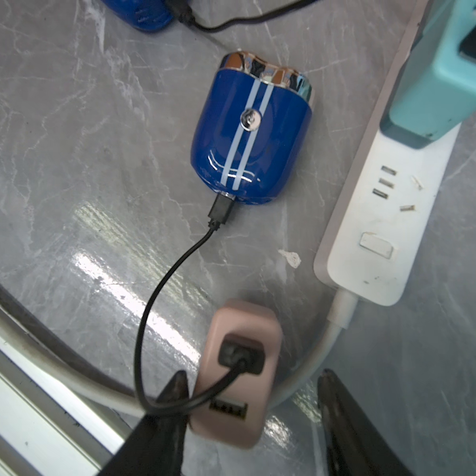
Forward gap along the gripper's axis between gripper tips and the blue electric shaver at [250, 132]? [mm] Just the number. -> 76
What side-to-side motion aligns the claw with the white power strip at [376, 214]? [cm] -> 6.1 right
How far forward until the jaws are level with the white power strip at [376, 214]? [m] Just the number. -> 0.063
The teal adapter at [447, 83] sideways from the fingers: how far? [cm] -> 7.0 right
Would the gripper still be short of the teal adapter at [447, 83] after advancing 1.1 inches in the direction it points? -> Yes.
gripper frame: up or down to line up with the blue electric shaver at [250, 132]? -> up
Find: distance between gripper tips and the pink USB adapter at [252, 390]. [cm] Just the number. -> 0.2
